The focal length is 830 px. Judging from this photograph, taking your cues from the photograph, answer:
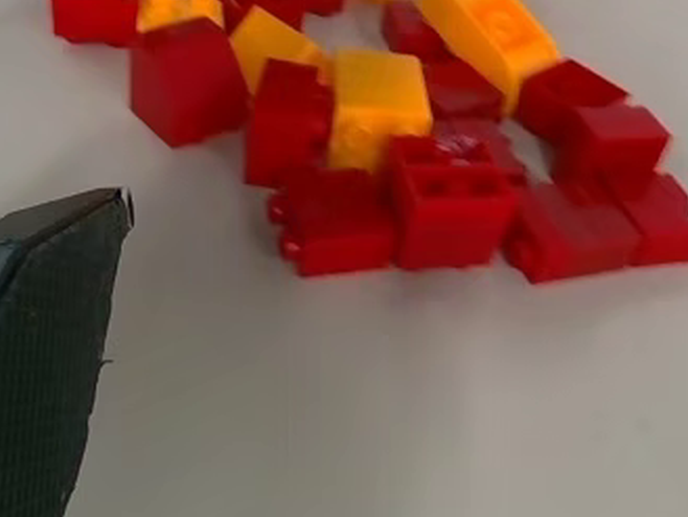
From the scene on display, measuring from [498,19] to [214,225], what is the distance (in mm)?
145

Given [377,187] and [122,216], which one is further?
[377,187]

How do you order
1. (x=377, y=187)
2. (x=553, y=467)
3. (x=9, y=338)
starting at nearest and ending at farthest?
(x=9, y=338) < (x=553, y=467) < (x=377, y=187)

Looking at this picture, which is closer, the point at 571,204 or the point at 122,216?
the point at 122,216

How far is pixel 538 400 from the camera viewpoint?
0.22m

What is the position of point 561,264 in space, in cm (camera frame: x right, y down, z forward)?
(6.6, 0.2, 24.9)

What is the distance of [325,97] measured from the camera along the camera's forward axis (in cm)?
26.0

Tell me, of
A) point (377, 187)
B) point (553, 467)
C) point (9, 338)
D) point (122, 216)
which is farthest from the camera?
point (377, 187)

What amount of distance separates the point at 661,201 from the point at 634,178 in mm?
12

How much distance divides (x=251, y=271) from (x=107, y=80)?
0.347ft

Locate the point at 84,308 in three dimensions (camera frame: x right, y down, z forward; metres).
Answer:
(-0.027, 0.005, 0.090)

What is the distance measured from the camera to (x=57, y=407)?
0.08m

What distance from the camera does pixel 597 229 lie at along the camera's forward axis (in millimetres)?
256

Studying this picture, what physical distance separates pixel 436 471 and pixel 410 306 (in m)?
0.05

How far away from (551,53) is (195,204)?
0.15 m

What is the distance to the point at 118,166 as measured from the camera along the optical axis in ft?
0.86

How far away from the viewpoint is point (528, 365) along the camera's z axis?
22.7cm

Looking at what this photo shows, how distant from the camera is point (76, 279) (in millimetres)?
87

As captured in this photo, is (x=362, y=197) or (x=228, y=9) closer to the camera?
(x=362, y=197)

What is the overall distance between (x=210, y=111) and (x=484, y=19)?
11.4 centimetres

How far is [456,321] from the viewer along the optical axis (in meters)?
0.24

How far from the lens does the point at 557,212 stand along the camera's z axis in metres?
0.26

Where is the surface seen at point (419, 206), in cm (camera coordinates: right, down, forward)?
(2.1, -1.5, 23.1)
